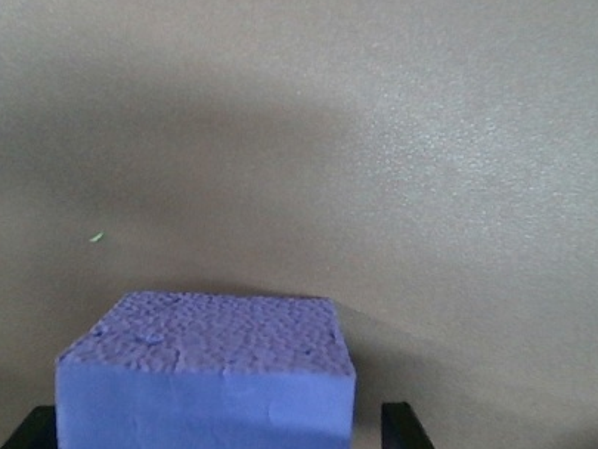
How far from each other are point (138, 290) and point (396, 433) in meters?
0.08

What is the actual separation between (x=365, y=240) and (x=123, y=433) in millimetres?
86

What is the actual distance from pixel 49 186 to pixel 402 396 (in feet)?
0.40

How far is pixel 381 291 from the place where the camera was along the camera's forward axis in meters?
0.17

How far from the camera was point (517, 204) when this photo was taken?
16.7 cm

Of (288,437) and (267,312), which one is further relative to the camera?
(267,312)

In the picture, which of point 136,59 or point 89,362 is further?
point 136,59

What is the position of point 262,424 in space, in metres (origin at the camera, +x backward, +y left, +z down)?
(-0.111, 0.007, 0.038)

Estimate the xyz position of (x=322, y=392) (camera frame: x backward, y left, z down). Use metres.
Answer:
(-0.111, -0.004, 0.032)

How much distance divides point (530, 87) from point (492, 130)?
0.051 ft

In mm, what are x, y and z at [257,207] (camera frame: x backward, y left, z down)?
(-166, 12, -5)

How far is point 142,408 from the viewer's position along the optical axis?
11.0 centimetres

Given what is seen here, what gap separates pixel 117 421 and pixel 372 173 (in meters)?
0.10

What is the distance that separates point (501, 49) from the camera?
16.0cm

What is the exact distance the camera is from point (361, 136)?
0.16 metres

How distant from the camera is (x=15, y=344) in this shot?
0.558 ft

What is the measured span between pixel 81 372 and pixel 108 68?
8.9 cm

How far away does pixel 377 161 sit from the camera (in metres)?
0.16

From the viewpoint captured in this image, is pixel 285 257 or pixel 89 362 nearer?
pixel 89 362

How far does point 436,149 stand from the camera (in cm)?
16.4

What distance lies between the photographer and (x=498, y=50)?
0.16m
